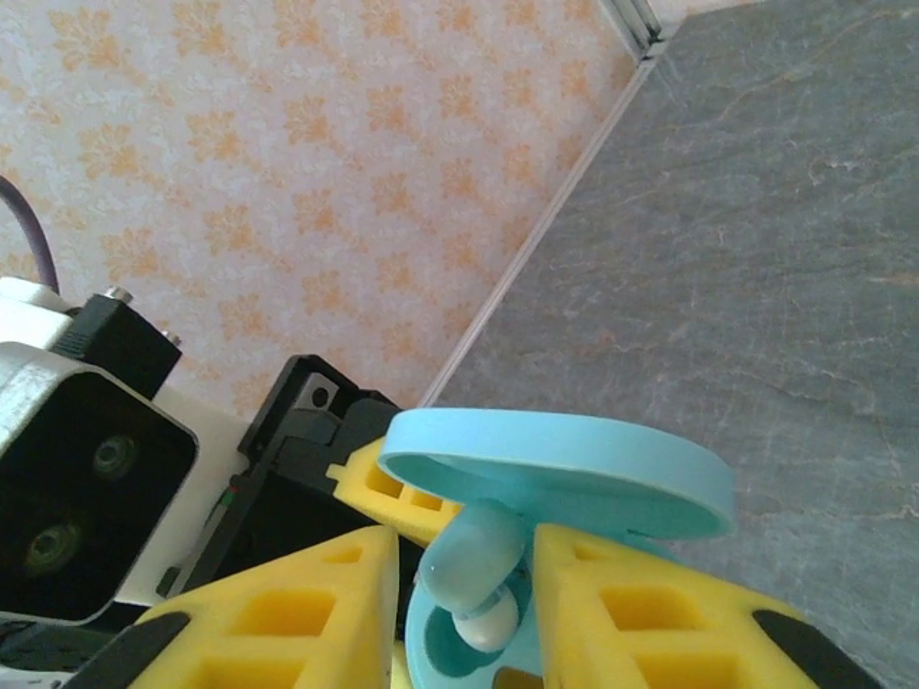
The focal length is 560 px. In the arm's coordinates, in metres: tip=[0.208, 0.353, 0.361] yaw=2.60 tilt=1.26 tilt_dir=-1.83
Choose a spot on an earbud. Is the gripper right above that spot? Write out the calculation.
Earbud: at (480, 553)
Going straight down, the gripper lands at: (482, 556)
Gap right in the picture ~ -0.001 m
Gap up in the picture ~ 0.002 m
Picture right, in the arm's axes = (cos(yaw), sin(yaw)) = (cos(2.60), sin(2.60)) = (-0.857, 0.516)
Picture up, in the arm's axes = (-sin(yaw), cos(yaw)) = (-0.516, -0.857)
Move = gap right * picture right + gap up * picture up = -0.001 * (-0.857, 0.516) + 0.002 * (-0.516, -0.857) = (0.000, -0.002) m
New position = tip + move = (0.208, 0.353) + (0.000, -0.002) = (0.208, 0.351) m
Distance to move = sqrt(0.000**2 + (-0.002)**2) = 0.002 m
Lined up (within 0.02 m)? 0.002 < 0.02, so yes
